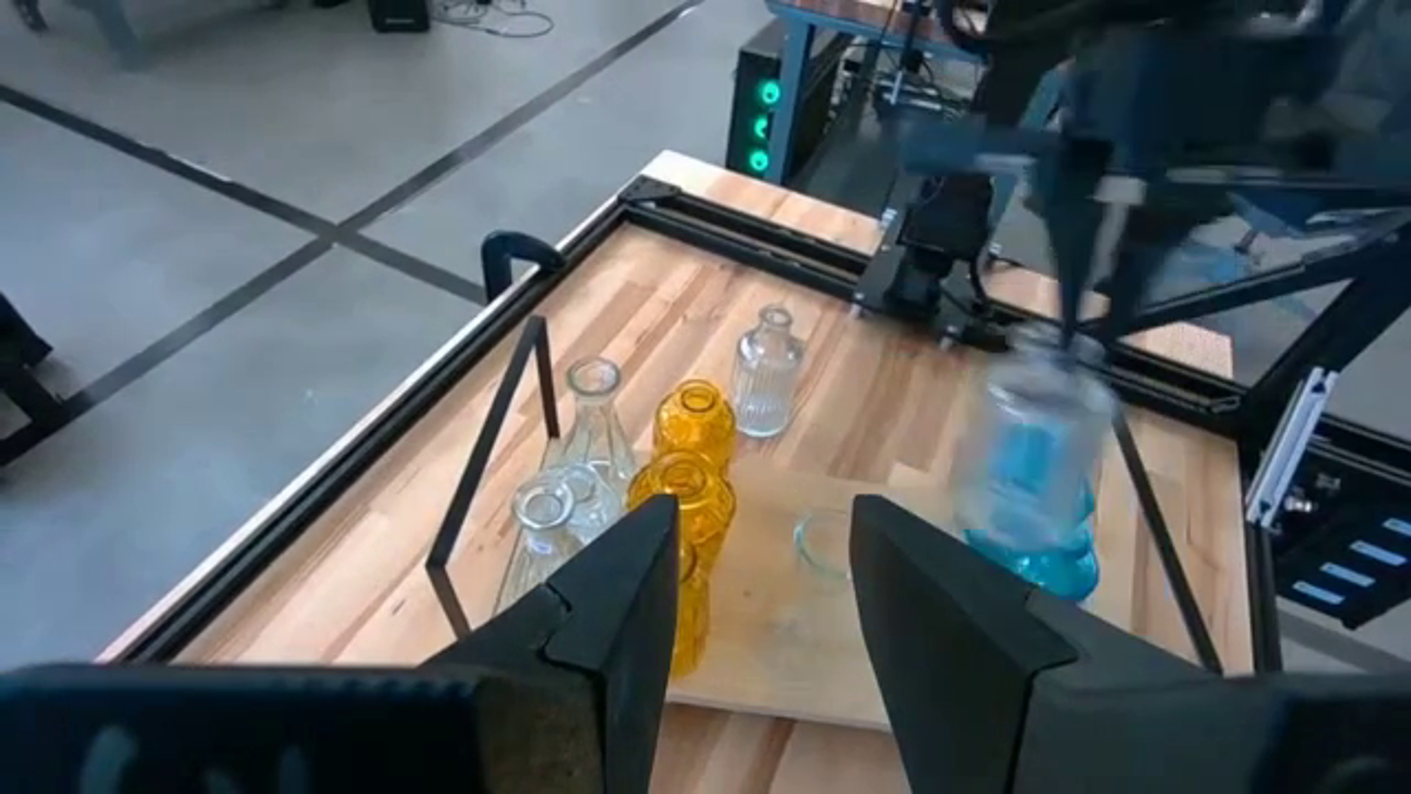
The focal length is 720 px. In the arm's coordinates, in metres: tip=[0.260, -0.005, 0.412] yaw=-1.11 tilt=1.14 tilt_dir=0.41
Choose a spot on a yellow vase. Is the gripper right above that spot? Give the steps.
Yellow vase: at (693, 428)
Where the gripper would land: below the image
Gap right in the image ≈ 0.006 m
Gap up in the image ≈ 0.285 m
Image right, in the arm's axes = (cos(yaw), sin(yaw)) = (cos(-1.11), sin(-1.11)) = (0.445, -0.896)
Image up, in the arm's axes = (-sin(yaw), cos(yaw)) = (0.896, 0.445)
Move = gap right × image right + gap up × image up = 0.006 × (0.445, -0.896) + 0.285 × (0.896, 0.445) = (0.258, 0.121) m
New position = tip + move = (0.260, -0.005) + (0.258, 0.121) = (0.518, 0.116) m
Length of the move = √(0.258² + 0.121²) = 0.285 m
Lined up (within 0.02 m)? 0.285 ≥ 0.02, so no
